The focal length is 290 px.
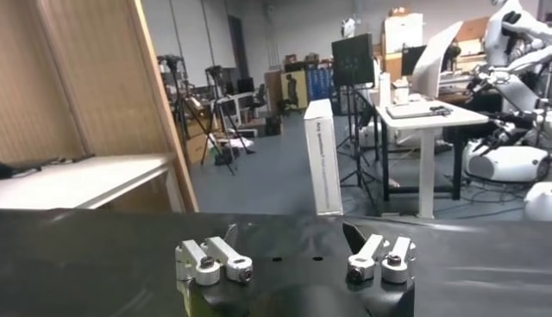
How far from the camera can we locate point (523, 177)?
2.123 metres

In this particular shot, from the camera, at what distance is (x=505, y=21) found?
6.797ft

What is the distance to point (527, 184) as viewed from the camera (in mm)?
2126

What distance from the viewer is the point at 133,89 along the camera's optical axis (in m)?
1.513

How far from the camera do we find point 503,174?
2122mm

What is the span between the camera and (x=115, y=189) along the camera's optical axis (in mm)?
1004

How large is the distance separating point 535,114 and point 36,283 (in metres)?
1.683

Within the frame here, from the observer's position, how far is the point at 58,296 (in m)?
0.426

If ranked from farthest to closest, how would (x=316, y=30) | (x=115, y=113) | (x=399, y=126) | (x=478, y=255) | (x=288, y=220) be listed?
(x=316, y=30)
(x=115, y=113)
(x=399, y=126)
(x=288, y=220)
(x=478, y=255)

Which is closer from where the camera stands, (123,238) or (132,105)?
(123,238)

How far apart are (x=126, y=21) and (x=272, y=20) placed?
527.0 centimetres

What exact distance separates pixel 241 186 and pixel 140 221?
7.726ft

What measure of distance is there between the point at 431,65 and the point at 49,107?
250.7 cm

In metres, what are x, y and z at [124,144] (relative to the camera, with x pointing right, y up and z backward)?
(-0.878, 0.108, -1.618)

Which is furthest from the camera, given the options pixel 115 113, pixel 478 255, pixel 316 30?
pixel 316 30

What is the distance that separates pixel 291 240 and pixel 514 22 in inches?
100.53

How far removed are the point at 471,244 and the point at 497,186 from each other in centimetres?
224.0

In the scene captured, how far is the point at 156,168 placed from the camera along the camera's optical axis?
1203 millimetres

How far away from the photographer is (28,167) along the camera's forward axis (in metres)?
1.370

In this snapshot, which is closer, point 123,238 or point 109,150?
point 123,238

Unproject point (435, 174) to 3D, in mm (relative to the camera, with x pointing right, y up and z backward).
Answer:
(1395, -100, -2494)

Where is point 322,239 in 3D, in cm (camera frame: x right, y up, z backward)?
(7.2, -12.5, -46.4)
